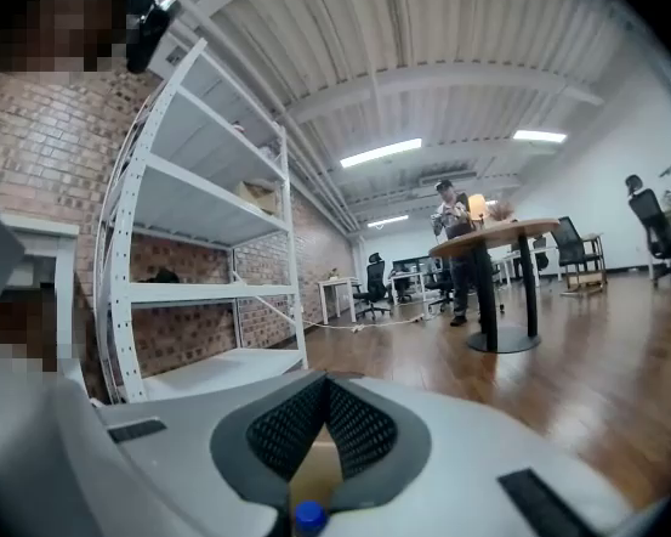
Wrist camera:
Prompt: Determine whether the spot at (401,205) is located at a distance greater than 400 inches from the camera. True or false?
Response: false

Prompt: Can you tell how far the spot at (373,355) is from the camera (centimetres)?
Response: The camera is 130.6 centimetres from the spot at (373,355).

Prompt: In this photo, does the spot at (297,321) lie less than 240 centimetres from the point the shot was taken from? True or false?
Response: true

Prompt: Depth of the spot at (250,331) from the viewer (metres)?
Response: The depth is 1.457 metres.

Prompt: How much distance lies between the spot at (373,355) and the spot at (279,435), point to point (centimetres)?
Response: Around 141.9 centimetres.

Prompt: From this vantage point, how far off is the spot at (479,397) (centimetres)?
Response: It's about 54.0 centimetres away.

